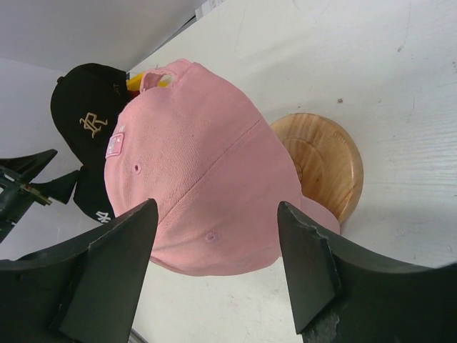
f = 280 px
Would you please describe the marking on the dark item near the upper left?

It has a tan, monogram-like emblem that looks like interlocking letters.

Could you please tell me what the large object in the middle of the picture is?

A pink baseball cap

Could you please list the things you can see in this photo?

A pink cap, black caps, a round wooden piece, a bit of something yellow and dark gripper parts are in view on a pale surface.

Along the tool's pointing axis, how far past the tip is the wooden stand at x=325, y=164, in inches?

4.9

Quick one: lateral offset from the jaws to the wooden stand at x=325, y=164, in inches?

right by 4.5

